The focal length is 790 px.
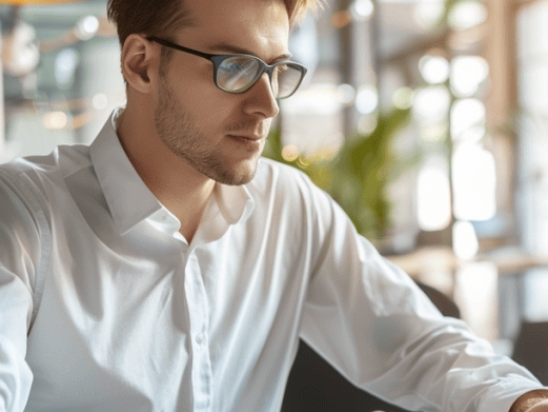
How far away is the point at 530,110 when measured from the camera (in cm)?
617

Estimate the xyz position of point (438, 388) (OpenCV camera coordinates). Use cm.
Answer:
(28, 31, 132)

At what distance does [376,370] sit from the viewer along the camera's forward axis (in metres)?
1.52

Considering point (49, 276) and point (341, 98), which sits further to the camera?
point (341, 98)

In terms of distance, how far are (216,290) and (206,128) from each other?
30 centimetres

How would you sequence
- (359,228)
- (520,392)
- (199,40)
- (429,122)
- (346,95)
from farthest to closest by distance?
(346,95) > (429,122) > (359,228) > (199,40) > (520,392)

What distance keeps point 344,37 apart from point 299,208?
5.89 metres

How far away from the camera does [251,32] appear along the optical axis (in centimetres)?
142

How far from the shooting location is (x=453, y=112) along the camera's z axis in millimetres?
6121

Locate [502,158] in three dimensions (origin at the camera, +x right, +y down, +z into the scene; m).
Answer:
(1.95, -0.41, 6.57)

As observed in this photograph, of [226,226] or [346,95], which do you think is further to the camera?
[346,95]

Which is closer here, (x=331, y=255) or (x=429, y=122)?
(x=331, y=255)

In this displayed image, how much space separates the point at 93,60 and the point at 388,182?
3953 millimetres

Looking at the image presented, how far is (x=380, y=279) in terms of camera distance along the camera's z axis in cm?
154

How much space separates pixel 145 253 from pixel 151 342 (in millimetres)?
155

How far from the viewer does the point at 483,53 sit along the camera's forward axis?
6781 millimetres

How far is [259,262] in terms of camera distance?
1.56 m

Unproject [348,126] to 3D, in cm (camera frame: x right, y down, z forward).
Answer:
(69, -73, 723)

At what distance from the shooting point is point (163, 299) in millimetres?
1401

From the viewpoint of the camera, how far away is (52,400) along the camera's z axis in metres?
1.31

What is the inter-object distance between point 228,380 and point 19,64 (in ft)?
21.1

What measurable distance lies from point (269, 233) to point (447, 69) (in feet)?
17.6

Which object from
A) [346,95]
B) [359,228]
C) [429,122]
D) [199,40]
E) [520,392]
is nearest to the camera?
[520,392]
